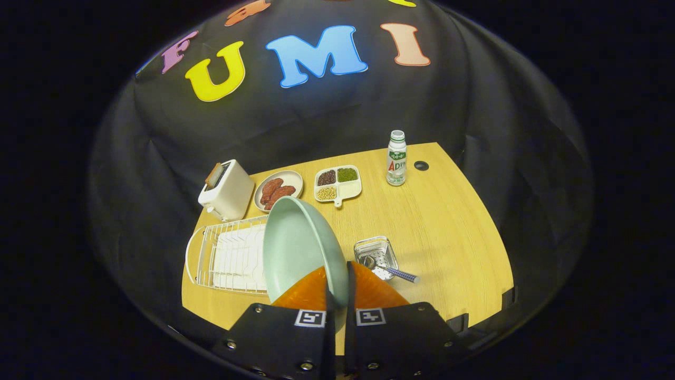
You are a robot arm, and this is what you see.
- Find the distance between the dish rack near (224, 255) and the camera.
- 43.8 centimetres
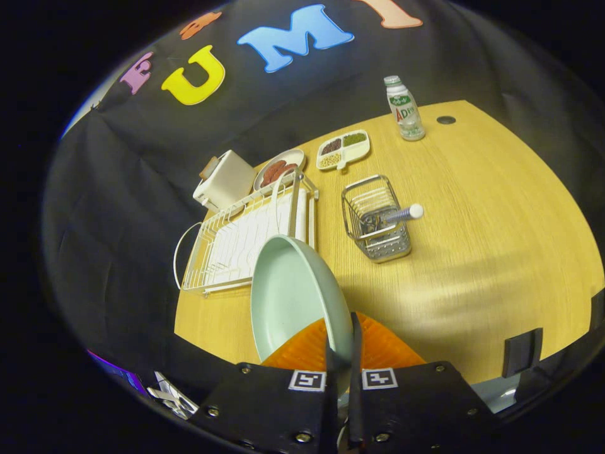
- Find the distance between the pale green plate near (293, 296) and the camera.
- 21.0 centimetres
